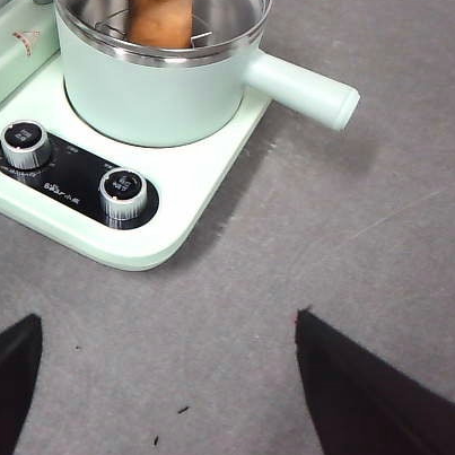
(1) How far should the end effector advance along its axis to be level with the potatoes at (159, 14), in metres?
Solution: 0.282 m
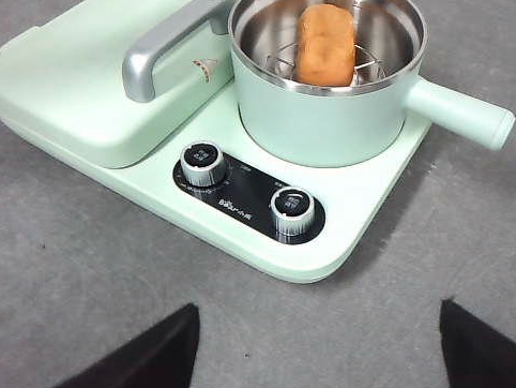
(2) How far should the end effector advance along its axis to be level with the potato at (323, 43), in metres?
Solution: 0.287 m
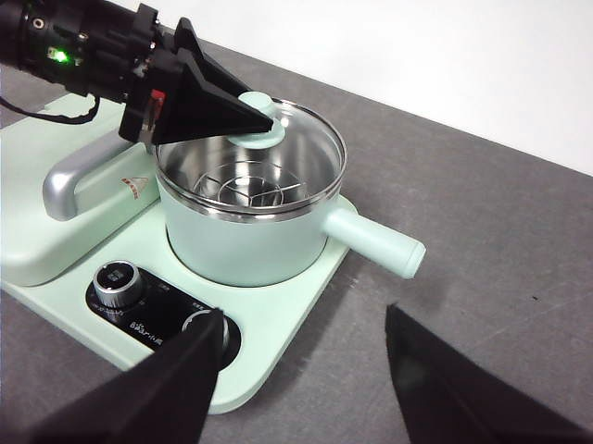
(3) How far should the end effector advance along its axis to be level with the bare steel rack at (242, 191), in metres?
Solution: 0.269 m
